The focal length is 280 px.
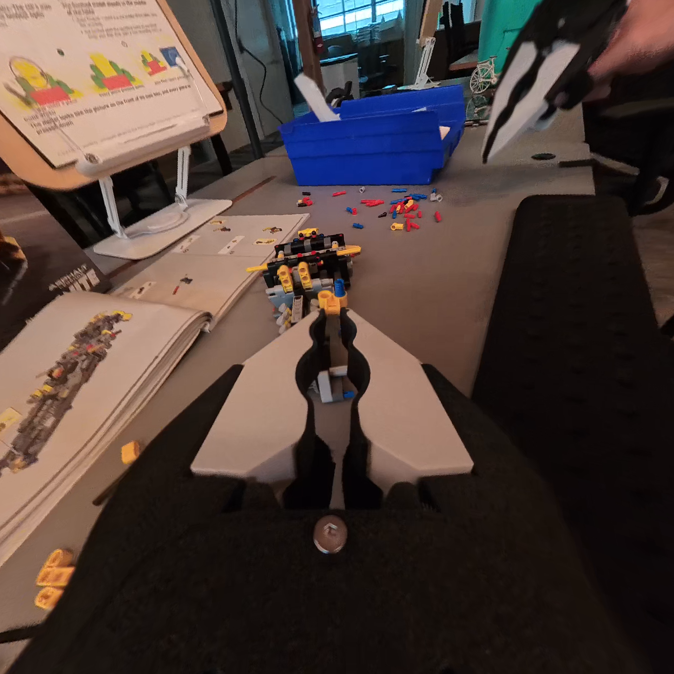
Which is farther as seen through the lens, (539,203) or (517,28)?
(517,28)

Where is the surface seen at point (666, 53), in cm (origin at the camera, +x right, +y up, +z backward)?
(30.7, 26.5, -26.4)

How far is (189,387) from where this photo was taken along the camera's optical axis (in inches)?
9.61

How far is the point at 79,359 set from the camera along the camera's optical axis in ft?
0.898

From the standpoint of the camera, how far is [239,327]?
0.949ft

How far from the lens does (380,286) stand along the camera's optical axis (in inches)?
11.85

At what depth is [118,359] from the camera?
0.263 m

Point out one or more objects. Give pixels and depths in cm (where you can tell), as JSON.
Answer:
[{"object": "printed sheet", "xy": [98, 80], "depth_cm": 36.9}, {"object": "blue bin", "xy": [368, 149], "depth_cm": 47.1}, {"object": "open instruction booklet", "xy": [109, 364], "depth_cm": 26.2}, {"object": "half-built lego model", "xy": [310, 270]}, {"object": "grey table", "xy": [419, 291], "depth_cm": 28.4}, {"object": "yellow connector", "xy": [330, 302], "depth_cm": 14.2}]

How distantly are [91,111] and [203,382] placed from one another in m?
0.398

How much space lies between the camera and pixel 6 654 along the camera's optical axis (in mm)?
140

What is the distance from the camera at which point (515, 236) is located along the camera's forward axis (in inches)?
11.72

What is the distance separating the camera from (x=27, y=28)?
32.3cm

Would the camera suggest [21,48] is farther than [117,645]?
Yes

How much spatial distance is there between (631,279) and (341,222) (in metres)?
0.330

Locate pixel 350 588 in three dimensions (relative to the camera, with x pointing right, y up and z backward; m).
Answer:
(0.002, -0.039, -0.043)

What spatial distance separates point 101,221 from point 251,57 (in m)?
4.351

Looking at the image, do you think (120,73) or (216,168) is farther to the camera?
(216,168)

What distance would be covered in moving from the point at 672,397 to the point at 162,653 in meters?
0.237
